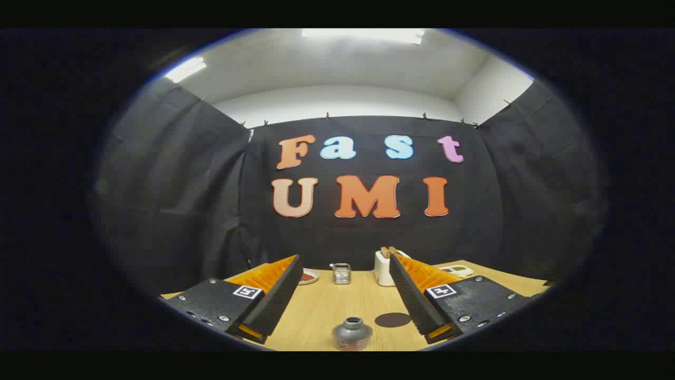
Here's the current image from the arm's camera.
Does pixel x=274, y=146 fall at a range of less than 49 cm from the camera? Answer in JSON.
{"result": false}
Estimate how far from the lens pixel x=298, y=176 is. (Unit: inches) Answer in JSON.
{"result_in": 34.8}
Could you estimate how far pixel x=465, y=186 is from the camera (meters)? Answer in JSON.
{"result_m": 0.739}
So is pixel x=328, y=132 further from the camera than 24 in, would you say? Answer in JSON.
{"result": true}
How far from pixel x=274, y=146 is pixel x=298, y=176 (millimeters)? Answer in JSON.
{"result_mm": 279}
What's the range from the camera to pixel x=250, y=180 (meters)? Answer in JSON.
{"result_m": 0.900}
